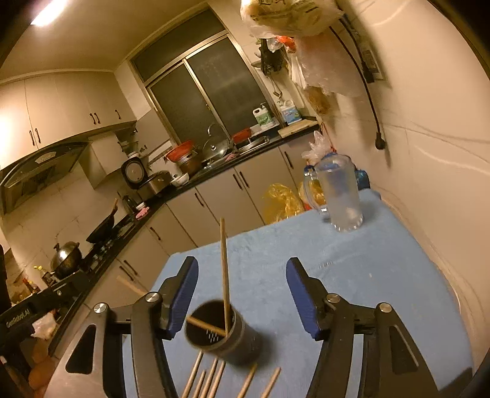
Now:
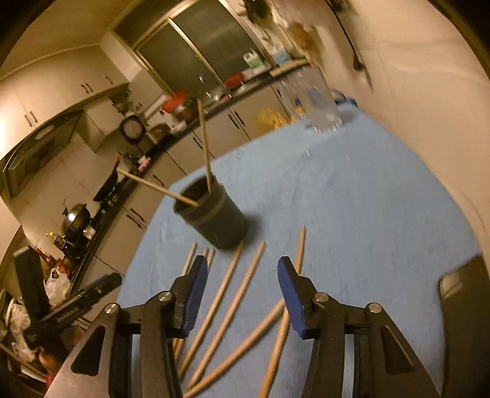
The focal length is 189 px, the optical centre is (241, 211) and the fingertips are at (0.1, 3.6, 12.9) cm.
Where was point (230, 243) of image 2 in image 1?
[242, 361]
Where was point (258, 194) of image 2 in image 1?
[272, 307]
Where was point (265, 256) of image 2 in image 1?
[279, 380]
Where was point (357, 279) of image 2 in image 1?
out of view
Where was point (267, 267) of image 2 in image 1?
[281, 392]
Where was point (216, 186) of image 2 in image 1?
[235, 322]
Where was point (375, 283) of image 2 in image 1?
out of view
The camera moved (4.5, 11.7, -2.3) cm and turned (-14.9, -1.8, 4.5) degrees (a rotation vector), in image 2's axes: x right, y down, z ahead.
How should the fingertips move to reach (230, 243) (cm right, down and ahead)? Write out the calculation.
Same point in image 1: (242, 361)
Lens distortion: too large to triangulate
Estimated depth ≈ 29.3 cm
Right of the camera ≈ -1.8 cm
Down from the camera ≈ 5.1 cm
Offset = (right, down, depth) - fingertips = (-1.8, 5.1, 29.3) - (0.1, 3.6, 12.9) = (-1.9, 1.5, 16.4) cm
Between the fingers? no
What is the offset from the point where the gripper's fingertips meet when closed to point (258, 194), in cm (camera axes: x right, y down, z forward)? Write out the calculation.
Same point in image 1: (272, 307)
Lens distortion: too large to triangulate
Estimated depth ≈ 36.2 cm
Right of the camera = (x - centre x) · depth / focal length = (258 - 241) · 36.2 / 189 = 3.3 cm
Down from the camera = (y - centre y) · depth / focal length = (194 - 211) · 36.2 / 189 = -3.3 cm
Offset = (right, down, depth) - fingertips = (3.3, -3.3, 36.2) - (0.1, 3.6, 12.9) = (3.2, -6.9, 23.3) cm
Between the fingers? no
